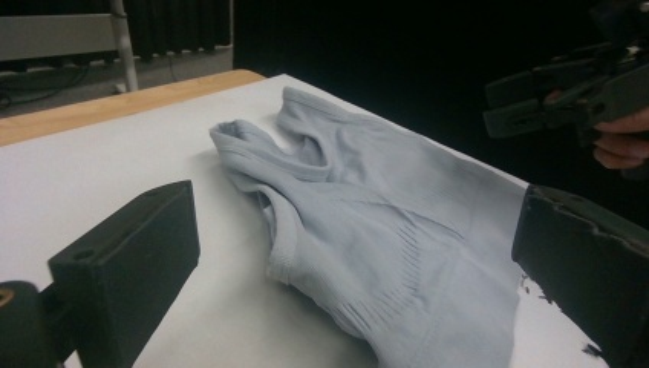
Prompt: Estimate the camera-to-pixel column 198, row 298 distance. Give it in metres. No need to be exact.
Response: 0.22 m.

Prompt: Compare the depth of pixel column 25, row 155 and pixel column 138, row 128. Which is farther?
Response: Pixel column 138, row 128.

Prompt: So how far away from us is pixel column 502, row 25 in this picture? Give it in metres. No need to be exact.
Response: 0.59 m.

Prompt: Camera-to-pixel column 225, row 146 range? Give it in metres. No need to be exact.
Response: 0.29 m.

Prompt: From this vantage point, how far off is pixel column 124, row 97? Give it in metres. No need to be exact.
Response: 0.46 m.

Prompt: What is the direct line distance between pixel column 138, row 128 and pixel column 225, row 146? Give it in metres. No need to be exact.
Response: 0.14 m.

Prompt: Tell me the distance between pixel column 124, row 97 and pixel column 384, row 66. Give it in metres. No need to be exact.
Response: 0.56 m.

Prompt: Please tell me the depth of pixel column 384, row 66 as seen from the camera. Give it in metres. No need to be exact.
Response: 0.79 m.

